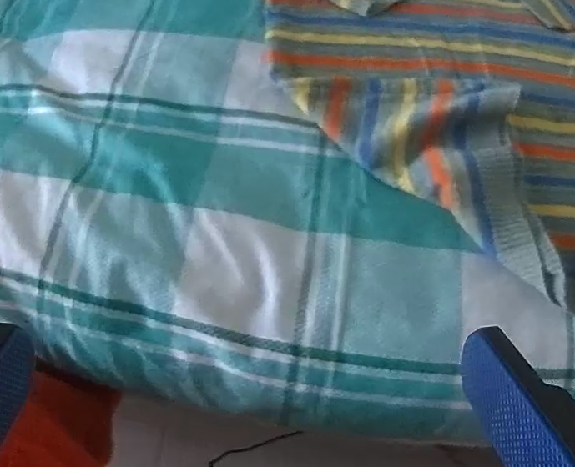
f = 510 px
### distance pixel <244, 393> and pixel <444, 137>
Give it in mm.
Roughly 216 millimeters.

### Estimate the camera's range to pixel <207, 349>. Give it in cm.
Roughly 29.9 centimeters.

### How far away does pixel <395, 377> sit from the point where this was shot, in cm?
Roughly 29.2 centimeters.

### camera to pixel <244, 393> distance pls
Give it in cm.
Roughly 30.2 centimeters.

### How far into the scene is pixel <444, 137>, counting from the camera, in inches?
Roughly 13.5 inches.

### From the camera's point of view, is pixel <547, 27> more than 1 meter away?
No.

